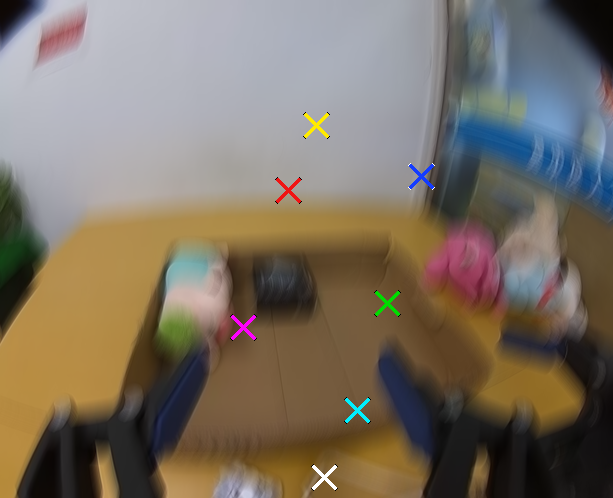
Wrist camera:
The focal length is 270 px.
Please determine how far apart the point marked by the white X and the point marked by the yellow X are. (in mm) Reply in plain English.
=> The distance separating the point marked by the white X and the point marked by the yellow X is roughly 917 mm.
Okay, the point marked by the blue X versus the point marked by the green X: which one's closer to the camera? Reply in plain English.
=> Out of the point marked by the blue X and the point marked by the green X, closest to the camera is the point marked by the green X.
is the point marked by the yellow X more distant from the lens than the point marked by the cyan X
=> yes
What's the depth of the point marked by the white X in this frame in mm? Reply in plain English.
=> The z-distance from the camera to the point marked by the white X is 217 mm.
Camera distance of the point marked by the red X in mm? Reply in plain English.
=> The estimated depth of the point marked by the red X from the camera is 938 mm.
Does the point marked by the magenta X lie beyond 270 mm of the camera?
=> yes
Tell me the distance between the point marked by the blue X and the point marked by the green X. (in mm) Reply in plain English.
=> The distance of the point marked by the blue X from the point marked by the green X is about 748 mm.
